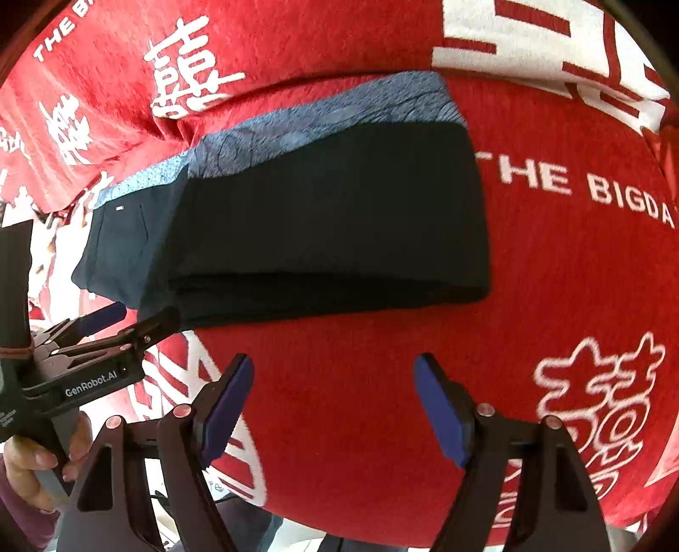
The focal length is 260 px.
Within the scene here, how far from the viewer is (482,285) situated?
0.121 metres

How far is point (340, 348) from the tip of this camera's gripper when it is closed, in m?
0.043

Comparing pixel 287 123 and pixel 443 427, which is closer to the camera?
pixel 443 427

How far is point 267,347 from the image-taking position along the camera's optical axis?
19.0 centimetres

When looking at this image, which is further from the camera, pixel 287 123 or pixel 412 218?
pixel 287 123

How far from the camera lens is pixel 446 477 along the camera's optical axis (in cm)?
13.7

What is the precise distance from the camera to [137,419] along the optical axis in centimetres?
28.3

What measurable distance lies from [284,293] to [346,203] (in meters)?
0.072

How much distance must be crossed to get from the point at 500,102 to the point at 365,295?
0.694 ft

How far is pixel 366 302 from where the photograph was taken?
159 millimetres

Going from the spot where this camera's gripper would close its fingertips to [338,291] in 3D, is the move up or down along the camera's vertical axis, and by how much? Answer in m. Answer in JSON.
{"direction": "up", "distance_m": 0.035}

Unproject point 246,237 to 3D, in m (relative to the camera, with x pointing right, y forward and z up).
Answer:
(-0.061, 0.170, 0.035)

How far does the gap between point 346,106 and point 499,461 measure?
0.649 feet

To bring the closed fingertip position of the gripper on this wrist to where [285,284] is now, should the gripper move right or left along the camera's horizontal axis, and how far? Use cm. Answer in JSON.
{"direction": "left", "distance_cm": 3.3}

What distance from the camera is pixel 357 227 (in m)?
0.142

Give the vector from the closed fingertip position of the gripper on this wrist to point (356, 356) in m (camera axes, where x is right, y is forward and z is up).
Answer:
(0.013, 0.039, -0.008)

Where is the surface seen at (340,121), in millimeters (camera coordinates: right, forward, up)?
(3, 146, 109)

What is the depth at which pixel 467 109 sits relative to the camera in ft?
0.527

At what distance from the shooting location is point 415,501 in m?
0.142

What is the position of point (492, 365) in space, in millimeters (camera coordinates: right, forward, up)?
(99, 138, -48)

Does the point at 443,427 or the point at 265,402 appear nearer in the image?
the point at 443,427

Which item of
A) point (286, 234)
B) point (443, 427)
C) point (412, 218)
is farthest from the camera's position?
point (286, 234)

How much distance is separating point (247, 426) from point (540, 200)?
0.958 feet

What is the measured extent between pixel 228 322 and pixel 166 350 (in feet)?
0.380

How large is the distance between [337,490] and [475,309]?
0.564ft

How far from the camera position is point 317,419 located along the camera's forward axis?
173mm

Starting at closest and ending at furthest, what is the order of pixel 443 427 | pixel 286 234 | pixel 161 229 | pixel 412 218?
1. pixel 443 427
2. pixel 412 218
3. pixel 286 234
4. pixel 161 229
